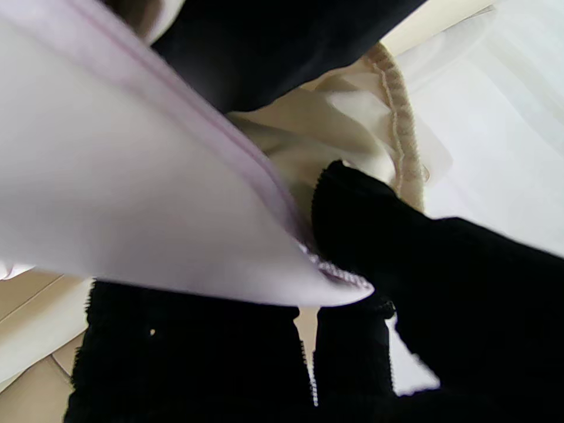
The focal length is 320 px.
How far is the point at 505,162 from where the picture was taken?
47.7 centimetres

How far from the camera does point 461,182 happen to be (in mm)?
470

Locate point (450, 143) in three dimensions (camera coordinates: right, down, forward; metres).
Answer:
(0.259, -0.105, 0.486)

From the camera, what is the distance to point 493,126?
49.3cm

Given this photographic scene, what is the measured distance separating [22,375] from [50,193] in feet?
1.427

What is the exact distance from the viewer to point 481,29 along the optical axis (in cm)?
52.9

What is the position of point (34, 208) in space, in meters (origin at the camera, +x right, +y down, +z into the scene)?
(-0.047, -0.001, 0.062)

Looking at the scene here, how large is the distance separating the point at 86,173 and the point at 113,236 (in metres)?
0.014

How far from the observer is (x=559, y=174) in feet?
1.523

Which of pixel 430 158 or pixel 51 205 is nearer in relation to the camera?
pixel 51 205

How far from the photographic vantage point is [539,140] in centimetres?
48.1

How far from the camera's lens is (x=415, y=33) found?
46.6 cm

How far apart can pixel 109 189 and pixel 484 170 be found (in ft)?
1.755

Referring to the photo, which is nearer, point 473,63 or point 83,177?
point 83,177

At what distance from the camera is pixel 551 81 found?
1.650ft

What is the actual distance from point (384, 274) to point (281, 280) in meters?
0.025

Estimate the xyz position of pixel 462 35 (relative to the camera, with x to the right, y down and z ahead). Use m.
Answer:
(0.301, -0.292, 0.524)

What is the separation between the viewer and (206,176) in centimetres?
7.2

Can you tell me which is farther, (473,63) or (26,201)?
(473,63)

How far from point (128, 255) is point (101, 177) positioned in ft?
0.056

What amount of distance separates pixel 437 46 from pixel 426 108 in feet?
0.366
